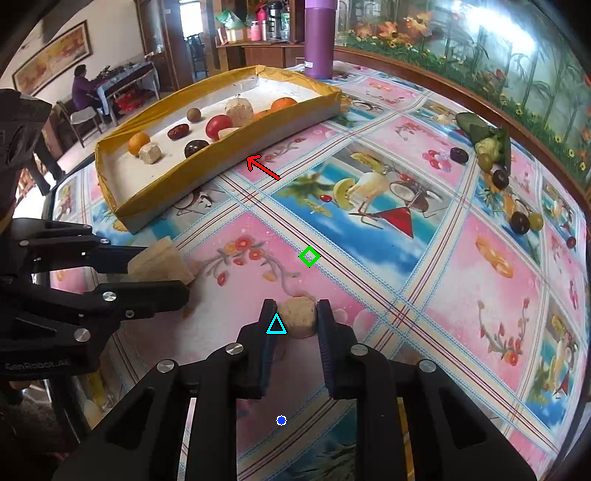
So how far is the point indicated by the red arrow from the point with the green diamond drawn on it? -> 12.5 cm
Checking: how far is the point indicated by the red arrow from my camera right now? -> 21.2 cm
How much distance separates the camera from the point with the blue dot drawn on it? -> 9.3 cm
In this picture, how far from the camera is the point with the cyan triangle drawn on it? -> 11.3 cm
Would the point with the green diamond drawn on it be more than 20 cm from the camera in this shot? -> no
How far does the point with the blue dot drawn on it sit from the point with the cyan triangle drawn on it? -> 5.4 cm
